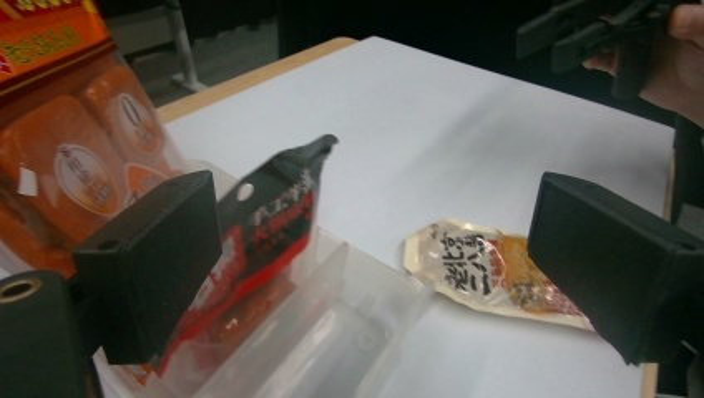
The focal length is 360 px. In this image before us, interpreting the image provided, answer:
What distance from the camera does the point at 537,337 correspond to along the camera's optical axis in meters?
0.26

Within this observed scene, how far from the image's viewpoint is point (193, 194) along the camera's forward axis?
81 mm

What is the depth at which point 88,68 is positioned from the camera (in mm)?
191

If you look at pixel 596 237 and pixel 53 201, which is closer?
pixel 596 237

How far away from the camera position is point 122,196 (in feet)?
0.60

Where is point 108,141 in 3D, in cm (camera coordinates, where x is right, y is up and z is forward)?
(-12.7, 3.0, 18.6)

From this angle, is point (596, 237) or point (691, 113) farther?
point (691, 113)

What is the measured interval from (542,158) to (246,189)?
0.39 meters

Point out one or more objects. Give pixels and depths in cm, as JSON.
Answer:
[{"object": "black-and-red pouch", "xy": [269, 224], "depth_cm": 17.3}]

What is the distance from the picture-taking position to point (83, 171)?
162 mm

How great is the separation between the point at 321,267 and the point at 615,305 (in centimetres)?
16.6

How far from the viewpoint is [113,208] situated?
173 millimetres

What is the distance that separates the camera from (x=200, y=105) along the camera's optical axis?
494 millimetres

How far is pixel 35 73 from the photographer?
15.4cm

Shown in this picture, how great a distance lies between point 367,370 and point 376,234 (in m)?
0.12

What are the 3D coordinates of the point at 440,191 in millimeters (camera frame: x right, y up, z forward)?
(92, 8, 373)

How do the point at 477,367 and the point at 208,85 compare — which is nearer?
the point at 477,367

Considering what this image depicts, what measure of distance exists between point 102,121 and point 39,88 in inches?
1.36
